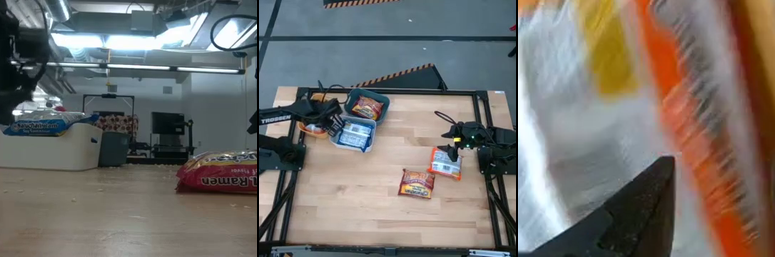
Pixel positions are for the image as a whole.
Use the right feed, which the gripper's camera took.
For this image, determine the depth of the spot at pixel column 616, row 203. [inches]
3.0 inches

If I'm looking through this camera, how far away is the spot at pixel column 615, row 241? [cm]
6.3 centimetres

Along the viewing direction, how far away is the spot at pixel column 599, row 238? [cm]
6.5 centimetres

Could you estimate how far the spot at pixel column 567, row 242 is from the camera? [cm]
6.3 centimetres

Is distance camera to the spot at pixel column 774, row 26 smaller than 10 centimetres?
no

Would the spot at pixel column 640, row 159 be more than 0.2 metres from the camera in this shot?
no

